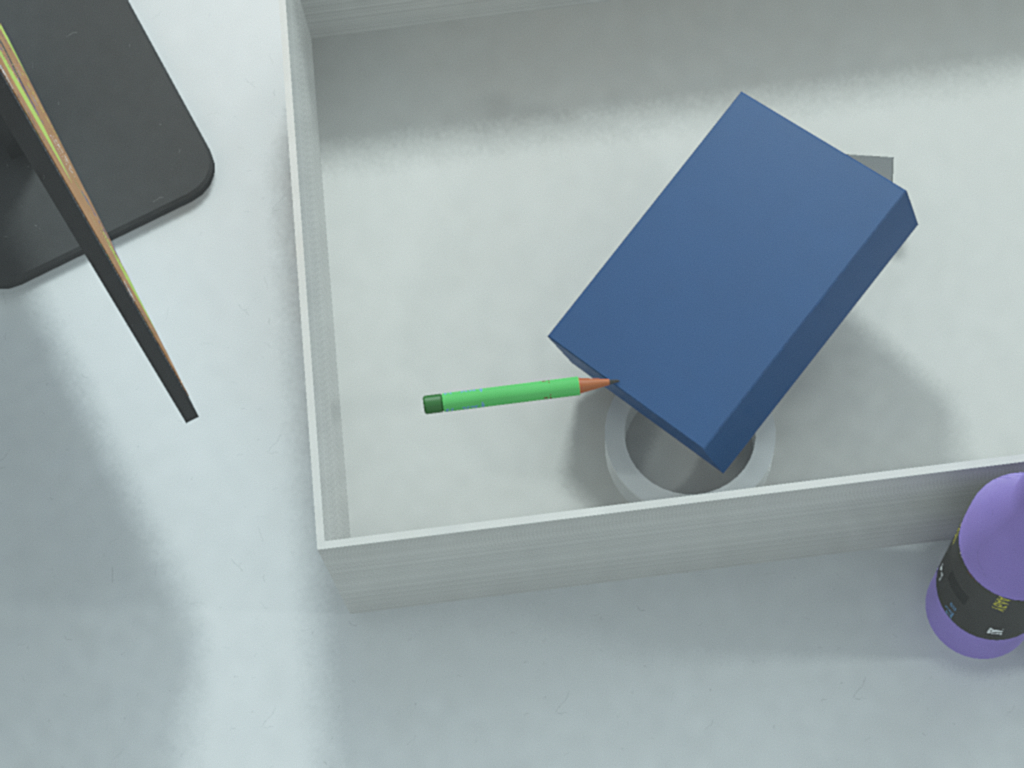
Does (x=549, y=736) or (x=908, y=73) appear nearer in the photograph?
(x=549, y=736)

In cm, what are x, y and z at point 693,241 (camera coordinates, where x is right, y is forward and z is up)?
(10.3, 102.2, 8.1)

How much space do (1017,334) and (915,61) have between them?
200 mm

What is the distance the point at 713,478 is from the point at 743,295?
0.397 ft

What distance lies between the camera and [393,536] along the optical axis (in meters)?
0.94

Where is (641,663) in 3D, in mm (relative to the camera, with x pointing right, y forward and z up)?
(73, 1023, -158)

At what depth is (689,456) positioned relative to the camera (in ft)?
3.50

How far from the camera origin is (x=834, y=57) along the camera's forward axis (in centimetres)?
117.1

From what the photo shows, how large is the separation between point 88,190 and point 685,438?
429 millimetres

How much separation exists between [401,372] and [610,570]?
0.603 ft

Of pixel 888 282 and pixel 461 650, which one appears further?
pixel 888 282

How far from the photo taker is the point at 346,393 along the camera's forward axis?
109.7 cm

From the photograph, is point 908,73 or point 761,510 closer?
point 761,510

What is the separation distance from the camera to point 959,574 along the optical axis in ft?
3.06

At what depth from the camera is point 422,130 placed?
1.17 m

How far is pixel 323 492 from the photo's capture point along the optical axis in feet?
3.14

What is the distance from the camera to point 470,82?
1180 millimetres
